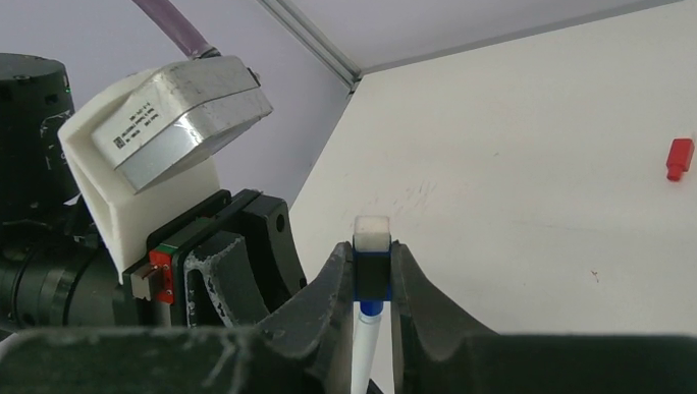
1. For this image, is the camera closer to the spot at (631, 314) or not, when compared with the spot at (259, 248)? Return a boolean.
False
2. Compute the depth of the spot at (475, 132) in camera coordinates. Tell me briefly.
Estimated at 505 millimetres.
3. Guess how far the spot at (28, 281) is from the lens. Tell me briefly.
Roughly 181 millimetres.
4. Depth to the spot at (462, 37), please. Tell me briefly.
625 millimetres or so.
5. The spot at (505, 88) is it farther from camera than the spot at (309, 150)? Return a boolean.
False
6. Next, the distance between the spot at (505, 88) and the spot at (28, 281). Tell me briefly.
Just about 480 millimetres.
